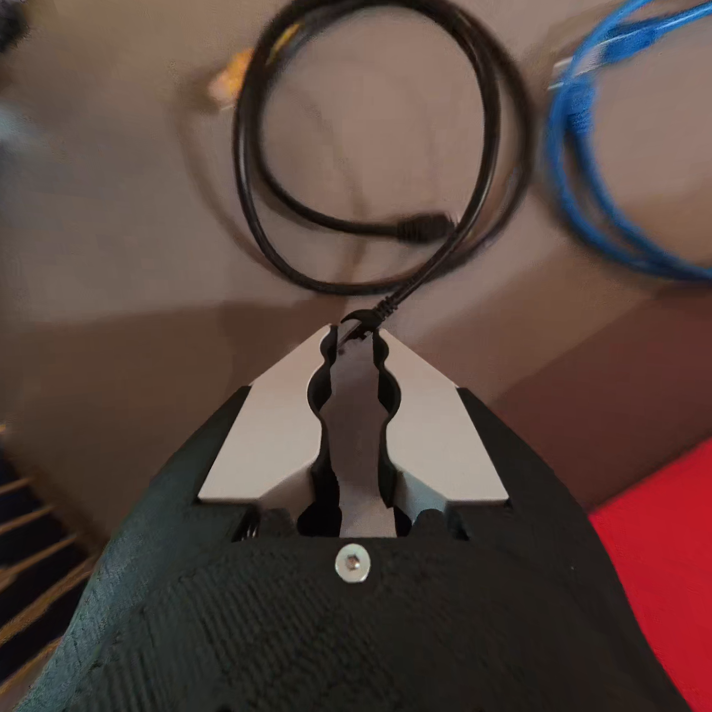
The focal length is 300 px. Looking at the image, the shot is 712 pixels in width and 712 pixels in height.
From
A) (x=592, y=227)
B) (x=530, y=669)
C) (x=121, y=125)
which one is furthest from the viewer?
(x=121, y=125)

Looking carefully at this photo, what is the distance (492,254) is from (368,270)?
0.07m

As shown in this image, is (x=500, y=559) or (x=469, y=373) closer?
(x=500, y=559)

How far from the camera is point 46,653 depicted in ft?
0.44

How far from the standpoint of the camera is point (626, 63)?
168 millimetres

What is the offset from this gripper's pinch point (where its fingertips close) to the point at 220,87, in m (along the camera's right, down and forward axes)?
(-0.080, -0.146, 0.024)

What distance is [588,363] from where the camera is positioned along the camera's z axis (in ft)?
0.54

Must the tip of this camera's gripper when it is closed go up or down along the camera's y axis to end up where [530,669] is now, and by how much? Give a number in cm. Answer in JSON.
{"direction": "down", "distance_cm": 5.5}

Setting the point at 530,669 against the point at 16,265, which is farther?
the point at 16,265

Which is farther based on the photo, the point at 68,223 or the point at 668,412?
the point at 68,223

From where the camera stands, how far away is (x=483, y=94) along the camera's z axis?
16.9 cm

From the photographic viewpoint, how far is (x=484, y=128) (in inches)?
6.57

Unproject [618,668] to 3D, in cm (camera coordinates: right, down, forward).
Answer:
(3.5, 4.2, 4.0)

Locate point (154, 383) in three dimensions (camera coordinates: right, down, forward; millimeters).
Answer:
(-122, 16, 180)

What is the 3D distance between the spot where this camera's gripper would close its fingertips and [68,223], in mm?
193

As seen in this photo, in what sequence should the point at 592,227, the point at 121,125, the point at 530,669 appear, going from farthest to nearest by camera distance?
1. the point at 121,125
2. the point at 592,227
3. the point at 530,669

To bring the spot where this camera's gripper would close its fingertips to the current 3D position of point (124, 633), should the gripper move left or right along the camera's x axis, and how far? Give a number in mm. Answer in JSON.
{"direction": "left", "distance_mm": 33}

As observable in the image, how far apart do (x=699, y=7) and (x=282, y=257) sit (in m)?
0.26

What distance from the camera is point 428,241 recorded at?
0.563 ft

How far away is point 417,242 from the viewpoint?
172mm

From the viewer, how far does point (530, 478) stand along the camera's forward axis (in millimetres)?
68

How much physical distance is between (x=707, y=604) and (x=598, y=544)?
0.10 metres

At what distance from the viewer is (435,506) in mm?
64

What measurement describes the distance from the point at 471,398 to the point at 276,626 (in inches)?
2.83

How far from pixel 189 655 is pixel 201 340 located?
16.3cm

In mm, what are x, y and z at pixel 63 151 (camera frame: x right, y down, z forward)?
(-181, -127, 185)

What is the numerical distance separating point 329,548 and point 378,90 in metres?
0.23
